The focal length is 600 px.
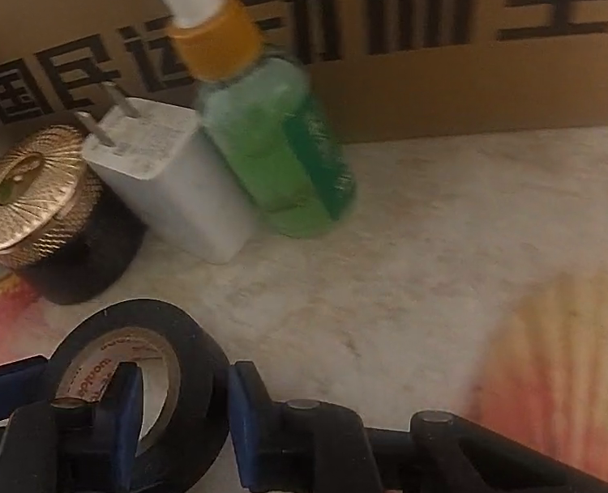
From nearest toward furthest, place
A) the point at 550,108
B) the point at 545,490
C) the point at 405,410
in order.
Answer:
the point at 545,490
the point at 405,410
the point at 550,108

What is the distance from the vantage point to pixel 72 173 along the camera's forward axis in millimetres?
184

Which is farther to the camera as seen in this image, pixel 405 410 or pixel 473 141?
pixel 473 141

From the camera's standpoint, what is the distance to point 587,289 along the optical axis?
0.148m

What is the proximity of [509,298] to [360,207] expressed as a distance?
0.186 feet

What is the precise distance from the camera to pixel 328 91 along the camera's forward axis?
18.3 centimetres

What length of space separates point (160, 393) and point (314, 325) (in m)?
0.048

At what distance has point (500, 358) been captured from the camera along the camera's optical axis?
0.148m

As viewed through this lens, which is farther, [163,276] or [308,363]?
[163,276]

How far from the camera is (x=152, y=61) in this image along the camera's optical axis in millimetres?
183

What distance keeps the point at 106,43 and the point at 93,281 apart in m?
0.083

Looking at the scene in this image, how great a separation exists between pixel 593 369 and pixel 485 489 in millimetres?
81

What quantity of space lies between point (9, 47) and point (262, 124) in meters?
0.104

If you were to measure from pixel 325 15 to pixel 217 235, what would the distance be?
75mm

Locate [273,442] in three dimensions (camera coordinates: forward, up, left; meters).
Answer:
(0.095, -0.032, 0.004)

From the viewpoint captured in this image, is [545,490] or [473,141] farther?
[473,141]

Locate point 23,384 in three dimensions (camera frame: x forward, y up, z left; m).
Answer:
(0.166, -0.043, 0.084)

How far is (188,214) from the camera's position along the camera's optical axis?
6.96 inches

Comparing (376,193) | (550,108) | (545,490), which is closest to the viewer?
(545,490)

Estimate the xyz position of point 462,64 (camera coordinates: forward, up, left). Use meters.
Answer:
(0.162, 0.050, -0.046)

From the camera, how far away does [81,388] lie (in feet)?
0.498

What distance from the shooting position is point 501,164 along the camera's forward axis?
179 mm

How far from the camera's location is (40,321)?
0.214 metres
